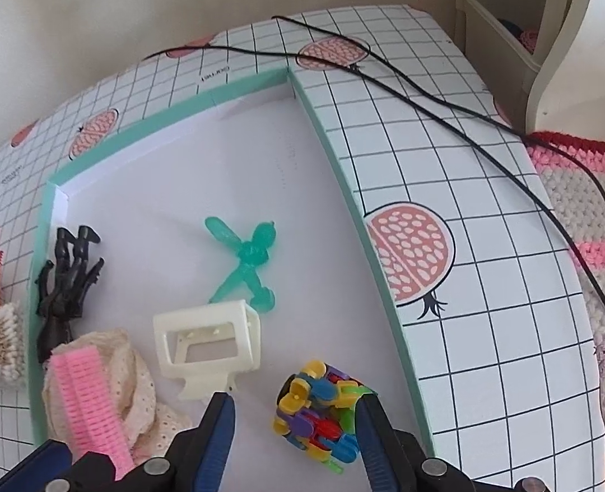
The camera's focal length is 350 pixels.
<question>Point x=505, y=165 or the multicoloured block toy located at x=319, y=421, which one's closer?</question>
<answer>Pretty sure it's the multicoloured block toy located at x=319, y=421.</answer>
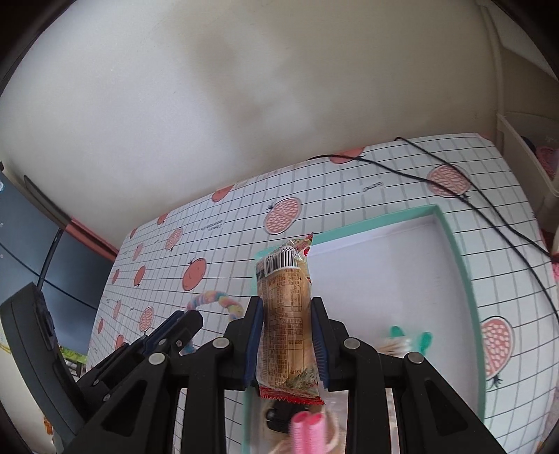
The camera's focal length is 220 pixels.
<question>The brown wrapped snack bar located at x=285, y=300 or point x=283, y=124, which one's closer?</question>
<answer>Pretty sure it's the brown wrapped snack bar located at x=285, y=300.</answer>
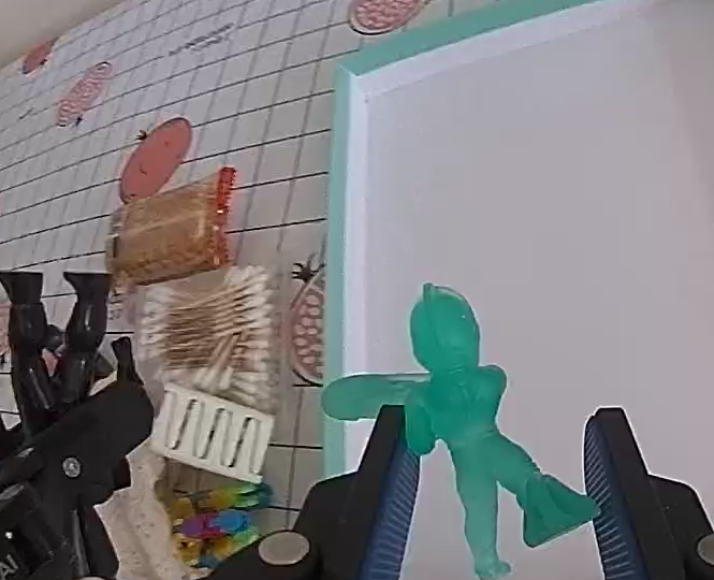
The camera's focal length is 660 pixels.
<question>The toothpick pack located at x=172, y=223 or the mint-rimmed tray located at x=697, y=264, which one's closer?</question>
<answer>Pretty sure it's the mint-rimmed tray.</answer>
